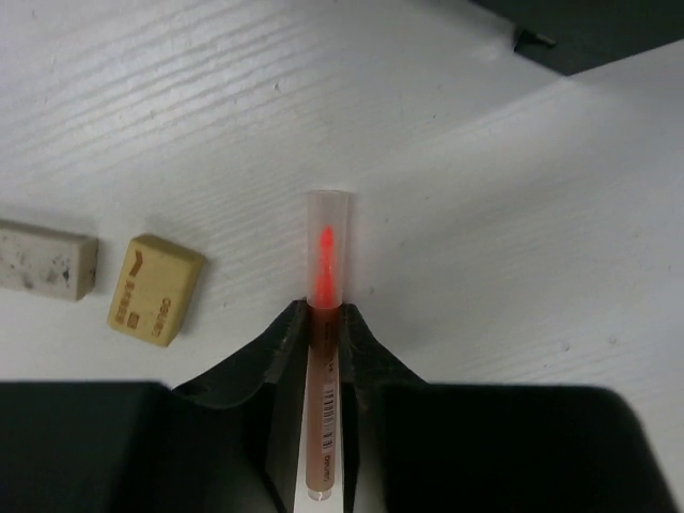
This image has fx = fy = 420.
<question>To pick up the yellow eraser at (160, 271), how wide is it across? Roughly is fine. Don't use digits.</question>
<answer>twenty-three millimetres</answer>
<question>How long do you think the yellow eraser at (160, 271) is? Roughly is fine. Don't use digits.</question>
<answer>thirty-three millimetres</answer>
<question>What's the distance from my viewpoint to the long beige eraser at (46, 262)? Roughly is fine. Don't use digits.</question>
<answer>one hundred thirty-three millimetres</answer>
